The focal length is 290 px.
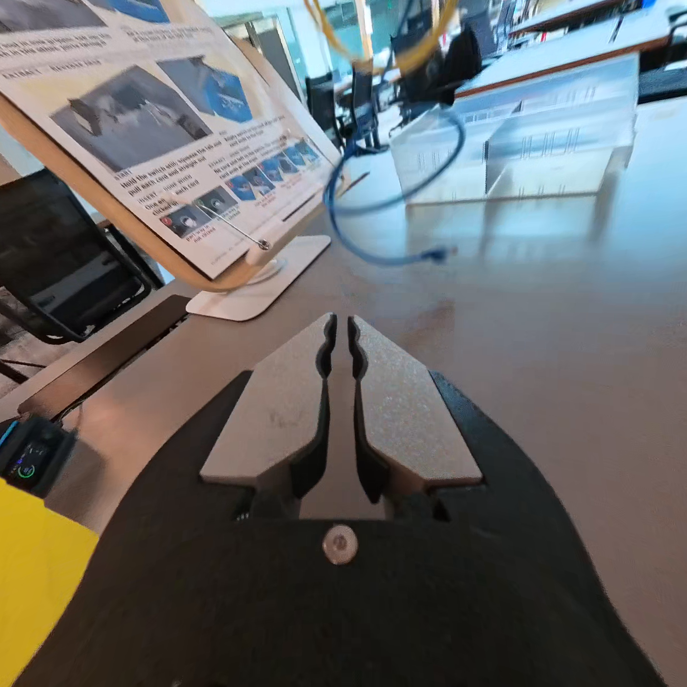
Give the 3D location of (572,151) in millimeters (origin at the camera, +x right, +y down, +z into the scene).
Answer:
(275, -230, 345)

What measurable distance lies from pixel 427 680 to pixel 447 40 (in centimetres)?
246.5

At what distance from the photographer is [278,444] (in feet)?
0.234

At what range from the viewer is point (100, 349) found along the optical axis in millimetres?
437

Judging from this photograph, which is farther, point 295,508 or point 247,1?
point 247,1

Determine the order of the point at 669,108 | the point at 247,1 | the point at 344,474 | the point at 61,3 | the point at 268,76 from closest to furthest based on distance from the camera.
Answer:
the point at 344,474
the point at 61,3
the point at 268,76
the point at 669,108
the point at 247,1

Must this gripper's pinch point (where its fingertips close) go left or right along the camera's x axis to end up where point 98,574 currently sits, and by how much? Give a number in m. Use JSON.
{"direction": "left", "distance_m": 0.042}

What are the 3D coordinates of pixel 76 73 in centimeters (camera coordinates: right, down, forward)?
(-22.8, -23.0, 24.5)

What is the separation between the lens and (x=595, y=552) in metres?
0.138

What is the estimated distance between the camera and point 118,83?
0.265 metres

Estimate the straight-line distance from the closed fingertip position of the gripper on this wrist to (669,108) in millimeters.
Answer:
746

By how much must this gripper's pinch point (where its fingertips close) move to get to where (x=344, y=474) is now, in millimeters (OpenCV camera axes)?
(1, 105, 47)

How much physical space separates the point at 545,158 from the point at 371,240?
0.239 meters

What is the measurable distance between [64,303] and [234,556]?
1870 mm

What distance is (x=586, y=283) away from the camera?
0.261 metres

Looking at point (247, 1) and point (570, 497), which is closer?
point (570, 497)

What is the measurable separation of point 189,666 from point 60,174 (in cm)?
32.7

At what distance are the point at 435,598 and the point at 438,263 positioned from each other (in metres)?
0.351

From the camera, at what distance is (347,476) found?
7.76 inches

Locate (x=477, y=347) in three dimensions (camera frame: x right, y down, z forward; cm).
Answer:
(11.3, 0.3, 24.4)

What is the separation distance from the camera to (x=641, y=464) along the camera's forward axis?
156mm

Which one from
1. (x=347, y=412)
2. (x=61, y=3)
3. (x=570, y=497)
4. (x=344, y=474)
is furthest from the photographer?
(x=61, y=3)

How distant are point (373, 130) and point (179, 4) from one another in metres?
3.919

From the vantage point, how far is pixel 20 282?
1231 millimetres

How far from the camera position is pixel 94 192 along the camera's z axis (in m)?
0.234

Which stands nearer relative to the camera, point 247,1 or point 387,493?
point 387,493

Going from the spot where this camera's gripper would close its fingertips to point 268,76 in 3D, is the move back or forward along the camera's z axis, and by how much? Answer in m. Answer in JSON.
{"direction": "forward", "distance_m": 0.247}
